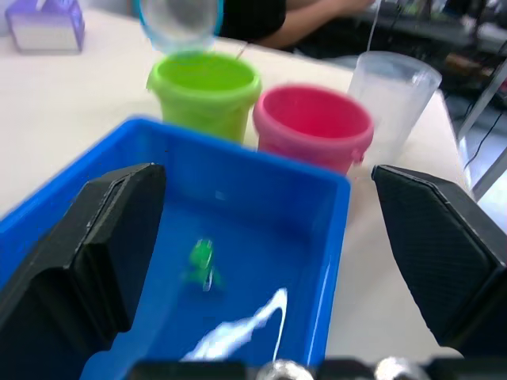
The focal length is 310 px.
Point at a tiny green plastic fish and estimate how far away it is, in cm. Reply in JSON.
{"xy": [204, 273], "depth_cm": 22.9}
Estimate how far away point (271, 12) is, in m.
0.855
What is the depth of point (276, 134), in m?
0.254
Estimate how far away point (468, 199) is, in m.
0.066
